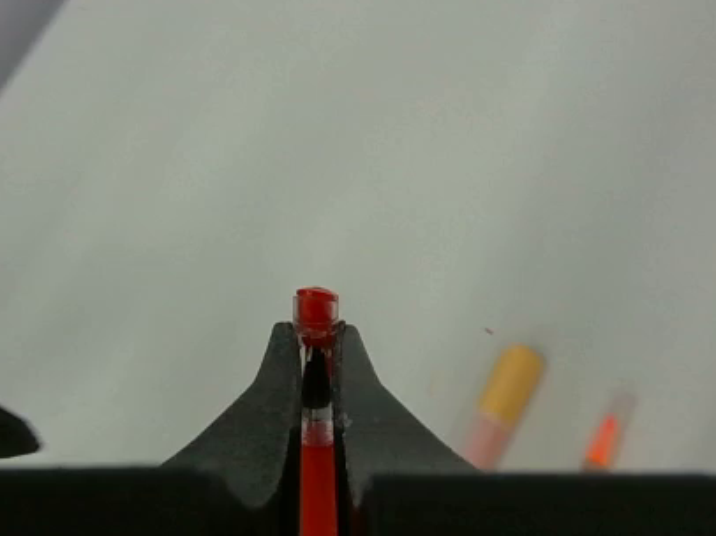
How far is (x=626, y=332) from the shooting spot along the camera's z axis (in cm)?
38.7

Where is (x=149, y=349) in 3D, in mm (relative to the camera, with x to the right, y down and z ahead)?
(-146, 57, 478)

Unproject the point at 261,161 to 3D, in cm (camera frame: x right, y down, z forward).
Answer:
(-7.2, -8.0, 51.1)

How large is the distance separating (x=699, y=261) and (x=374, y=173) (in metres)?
0.207

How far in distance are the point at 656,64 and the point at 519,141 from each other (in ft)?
0.325

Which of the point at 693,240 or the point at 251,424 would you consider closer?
the point at 251,424

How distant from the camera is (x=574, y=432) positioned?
0.375m

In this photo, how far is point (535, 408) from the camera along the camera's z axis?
1.267 feet

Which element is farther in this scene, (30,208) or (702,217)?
(30,208)

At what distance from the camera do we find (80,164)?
0.570m

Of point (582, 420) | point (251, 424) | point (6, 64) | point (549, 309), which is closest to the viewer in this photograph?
point (251, 424)

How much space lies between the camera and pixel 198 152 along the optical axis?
0.534 metres

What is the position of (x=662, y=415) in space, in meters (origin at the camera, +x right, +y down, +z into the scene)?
(0.158, 0.076, 0.366)

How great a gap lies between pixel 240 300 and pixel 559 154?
0.756 ft

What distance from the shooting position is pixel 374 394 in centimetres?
10.3

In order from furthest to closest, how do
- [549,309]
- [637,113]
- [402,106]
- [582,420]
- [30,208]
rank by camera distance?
1. [30,208]
2. [402,106]
3. [637,113]
4. [549,309]
5. [582,420]

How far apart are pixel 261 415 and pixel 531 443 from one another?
0.314 metres

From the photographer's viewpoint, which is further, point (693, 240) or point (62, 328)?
point (62, 328)

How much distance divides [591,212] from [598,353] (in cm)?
8.7

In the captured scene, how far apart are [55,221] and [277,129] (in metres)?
0.202

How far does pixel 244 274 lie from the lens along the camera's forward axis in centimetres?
47.8

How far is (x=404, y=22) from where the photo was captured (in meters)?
0.521

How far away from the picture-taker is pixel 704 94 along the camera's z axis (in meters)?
0.425
